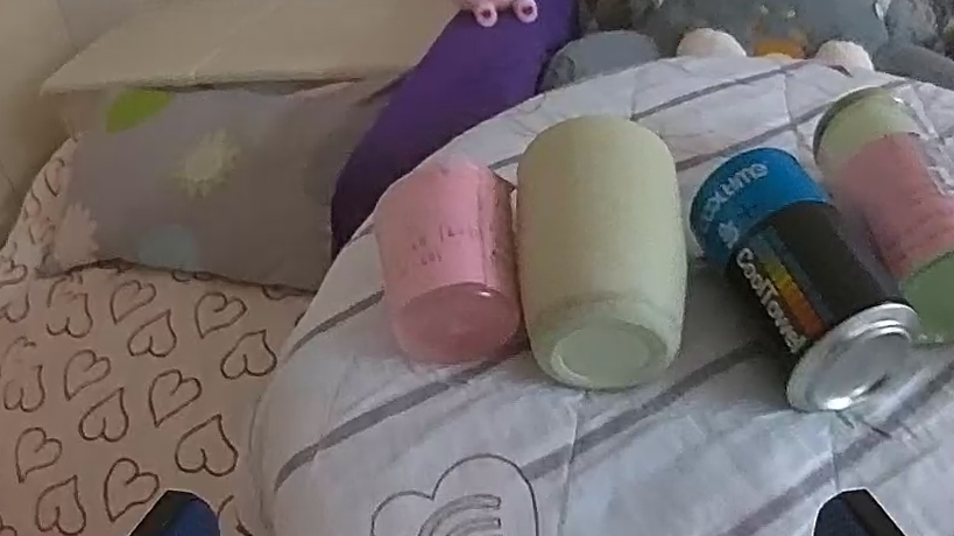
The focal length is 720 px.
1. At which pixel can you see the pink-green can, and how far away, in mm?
(x=918, y=218), 283mm
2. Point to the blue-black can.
(x=801, y=276)
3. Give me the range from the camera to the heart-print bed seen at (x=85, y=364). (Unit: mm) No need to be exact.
927mm.
